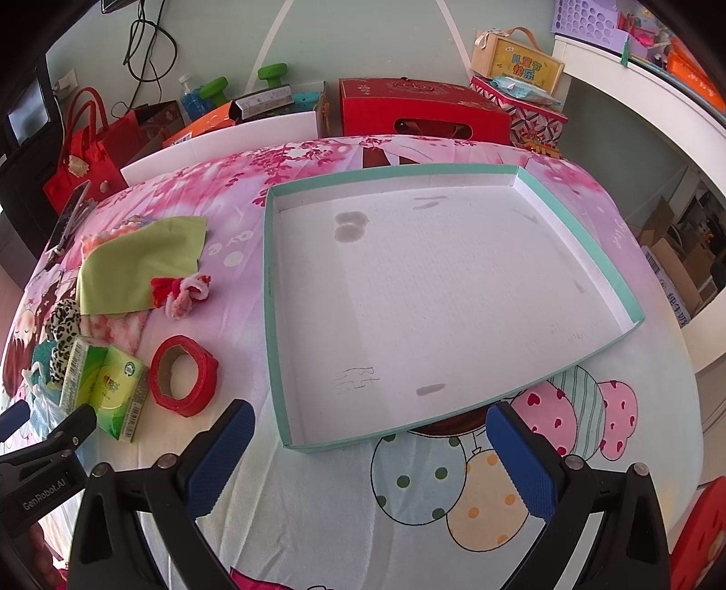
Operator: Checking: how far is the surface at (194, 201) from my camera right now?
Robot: About 278mm.
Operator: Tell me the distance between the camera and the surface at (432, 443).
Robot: About 149mm.
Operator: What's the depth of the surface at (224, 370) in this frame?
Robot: About 172mm.
